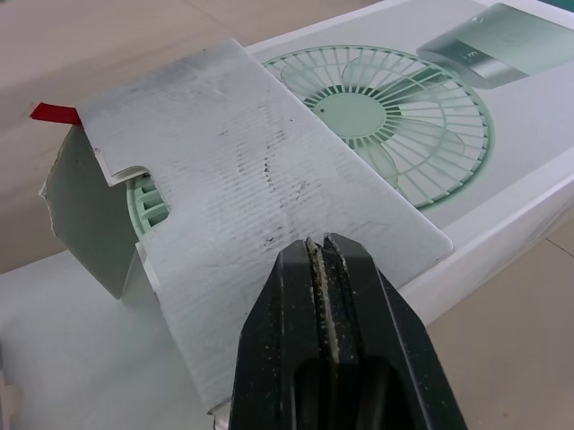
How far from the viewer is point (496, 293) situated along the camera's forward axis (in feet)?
0.585

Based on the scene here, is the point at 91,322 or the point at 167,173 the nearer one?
the point at 167,173

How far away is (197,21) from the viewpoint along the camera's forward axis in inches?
14.45

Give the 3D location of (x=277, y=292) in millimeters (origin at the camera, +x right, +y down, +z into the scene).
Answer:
(-2, 16, 75)

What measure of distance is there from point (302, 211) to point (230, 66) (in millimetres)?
87

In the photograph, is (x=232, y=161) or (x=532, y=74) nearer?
(x=232, y=161)

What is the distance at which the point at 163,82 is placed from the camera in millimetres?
157

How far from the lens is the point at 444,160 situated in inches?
4.90

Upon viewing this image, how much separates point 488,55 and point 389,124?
0.069 m

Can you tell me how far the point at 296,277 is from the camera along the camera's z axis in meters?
0.076

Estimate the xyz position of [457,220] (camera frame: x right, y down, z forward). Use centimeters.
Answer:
(5.4, 0.1, 11.0)

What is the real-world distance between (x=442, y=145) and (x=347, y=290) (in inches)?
3.32

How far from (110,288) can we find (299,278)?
0.448 ft

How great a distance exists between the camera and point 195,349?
91 mm

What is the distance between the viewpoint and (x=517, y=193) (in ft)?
0.374

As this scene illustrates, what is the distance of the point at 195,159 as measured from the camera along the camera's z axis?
5.08 inches

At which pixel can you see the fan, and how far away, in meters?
(148, 202), 0.124 meters

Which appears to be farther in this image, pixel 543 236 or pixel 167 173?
pixel 543 236
